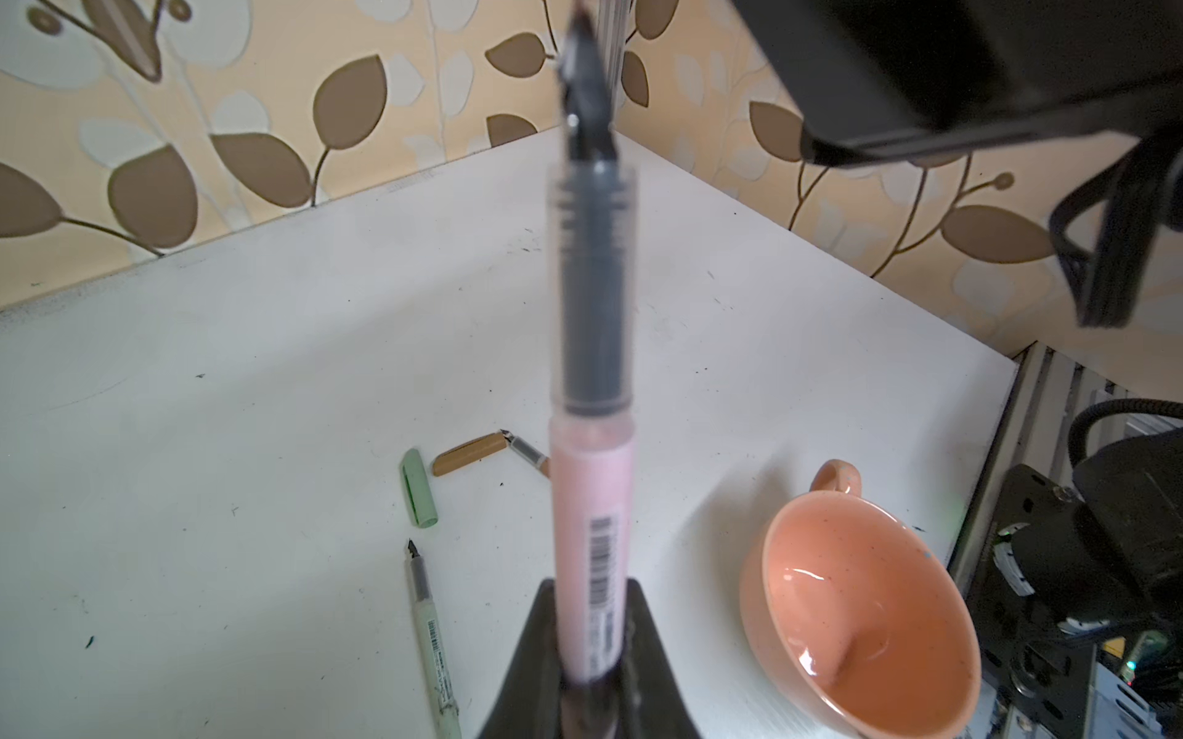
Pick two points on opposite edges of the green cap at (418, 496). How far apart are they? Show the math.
Physical size ≈ 6.0 cm
Endpoints: (408, 450), (426, 528)
Size in the image = √((426 − 408)² + (528 − 450)²) = 80 px
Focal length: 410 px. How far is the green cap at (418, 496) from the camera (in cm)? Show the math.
Depth = focal length × physical size ÷ size in the image = 410 × 6.0 ÷ 80 = 30.8 cm
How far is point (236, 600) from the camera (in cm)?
26.2
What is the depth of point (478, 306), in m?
0.43
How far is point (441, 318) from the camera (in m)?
0.42
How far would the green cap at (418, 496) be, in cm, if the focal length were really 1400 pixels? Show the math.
Depth = focal length × physical size ÷ size in the image = 1400 × 6.0 ÷ 80 = 105.0 cm
